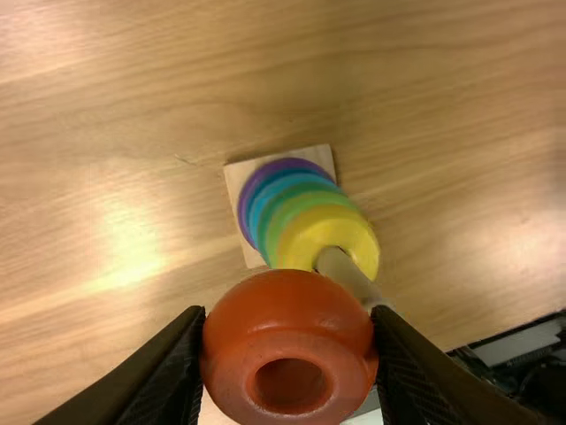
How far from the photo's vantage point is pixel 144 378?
0.200ft

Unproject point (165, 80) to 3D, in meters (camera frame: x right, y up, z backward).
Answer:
(-0.089, 0.097, -0.254)

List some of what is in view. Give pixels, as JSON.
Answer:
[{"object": "peg", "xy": [347, 271]}, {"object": "yellow ring", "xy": [305, 232]}, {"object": "orange ring", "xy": [285, 305]}]

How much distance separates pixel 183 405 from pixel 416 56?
0.967 feet

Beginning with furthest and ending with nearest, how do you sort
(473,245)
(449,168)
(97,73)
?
(473,245) > (449,168) > (97,73)

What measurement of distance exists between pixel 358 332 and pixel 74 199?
0.259 metres

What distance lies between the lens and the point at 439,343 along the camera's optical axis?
351mm

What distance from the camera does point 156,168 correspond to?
0.267 m

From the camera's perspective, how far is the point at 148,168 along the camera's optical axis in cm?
26.6

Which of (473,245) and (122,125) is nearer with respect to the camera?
(122,125)

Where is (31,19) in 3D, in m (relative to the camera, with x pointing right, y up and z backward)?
(-0.172, 0.130, -0.232)

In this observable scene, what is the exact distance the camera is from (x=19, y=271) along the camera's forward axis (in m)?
0.267

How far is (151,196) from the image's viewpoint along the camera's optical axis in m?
0.271

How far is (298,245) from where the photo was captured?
0.160 metres

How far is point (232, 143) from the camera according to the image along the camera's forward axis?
272 mm

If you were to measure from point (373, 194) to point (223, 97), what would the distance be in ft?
0.487

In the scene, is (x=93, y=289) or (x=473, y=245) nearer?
(x=93, y=289)

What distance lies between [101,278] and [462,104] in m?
0.336
